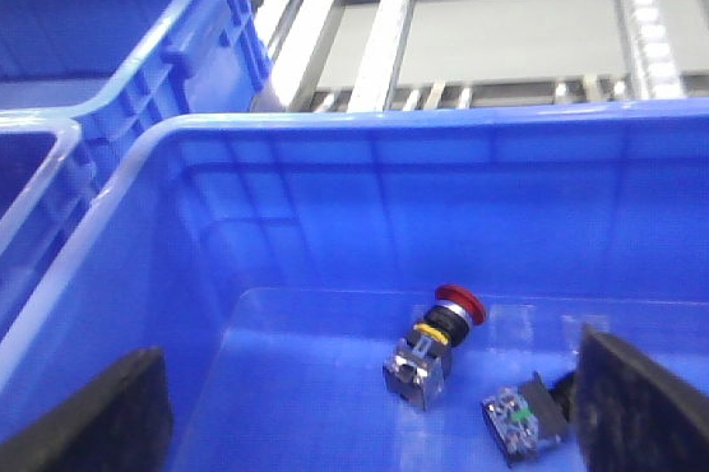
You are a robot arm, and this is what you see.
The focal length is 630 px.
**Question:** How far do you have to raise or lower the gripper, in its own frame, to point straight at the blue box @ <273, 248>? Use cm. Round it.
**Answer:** down by 11 cm

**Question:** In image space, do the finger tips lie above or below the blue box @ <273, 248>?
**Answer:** below

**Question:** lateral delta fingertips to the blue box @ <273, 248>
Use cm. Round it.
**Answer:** left by 7 cm

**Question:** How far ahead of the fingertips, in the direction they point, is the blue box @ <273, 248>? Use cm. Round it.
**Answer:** about 32 cm

